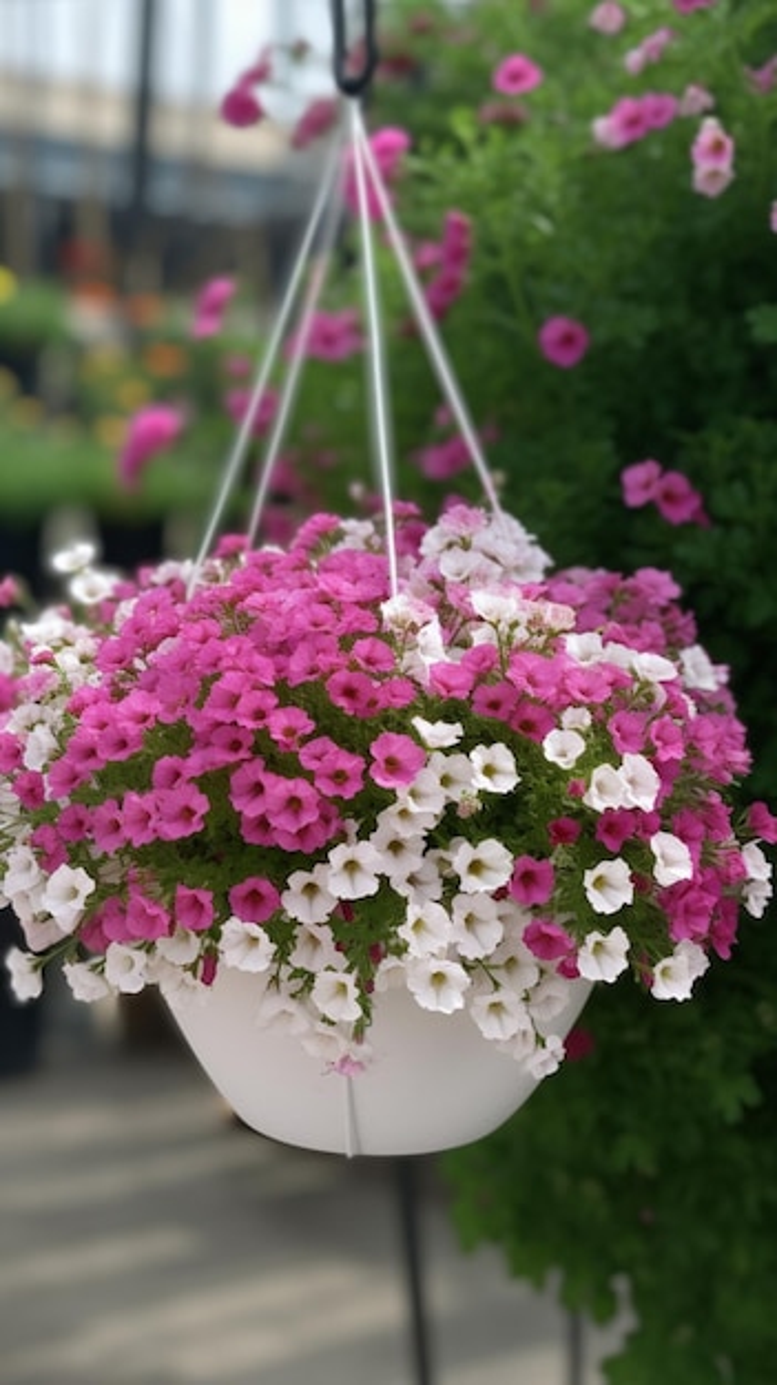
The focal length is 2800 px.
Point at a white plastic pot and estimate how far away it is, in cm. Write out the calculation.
Location: (377, 1100)
Opposite edges: (195, 1056), (532, 1091)
Size in the image = sqrt((532 - 195)^2 + (1091 - 1056)^2) = 339 px
Physical size ≈ 20.9 cm
Distance = focal length * physical size / size in the image = 2800 * 20.9 / 339 = 172.6 cm
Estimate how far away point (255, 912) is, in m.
1.63
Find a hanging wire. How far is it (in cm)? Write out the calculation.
Location: (377, 350)
Opposite edges: (355, 102), (395, 594)
Size in the image = sqrt((395 - 355)^2 + (594 - 102)^2) = 494 px
Physical size ≈ 31.4 cm
Distance = focal length * physical size / size in the image = 2800 * 31.4 / 494 = 178.0 cm
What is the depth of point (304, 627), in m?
1.68
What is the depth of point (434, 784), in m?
1.64
